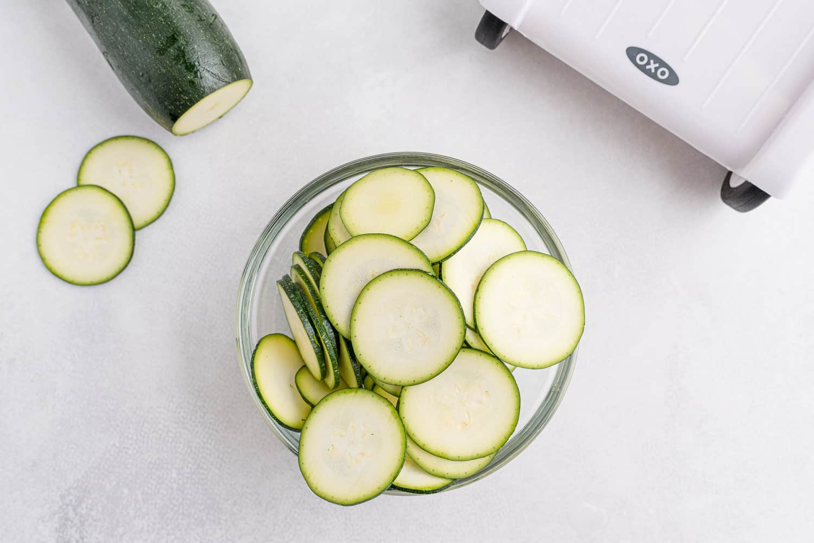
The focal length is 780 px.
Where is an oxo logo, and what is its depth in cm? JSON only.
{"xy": [652, 66], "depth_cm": 38.4}
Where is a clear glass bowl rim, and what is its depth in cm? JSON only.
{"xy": [407, 162], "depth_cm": 37.3}
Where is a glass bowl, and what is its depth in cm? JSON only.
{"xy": [327, 191], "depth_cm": 38.0}
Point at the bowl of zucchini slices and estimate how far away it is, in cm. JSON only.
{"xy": [408, 326], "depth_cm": 31.9}
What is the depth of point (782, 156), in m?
0.375
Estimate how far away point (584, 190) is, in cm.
42.6
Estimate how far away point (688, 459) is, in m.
0.423
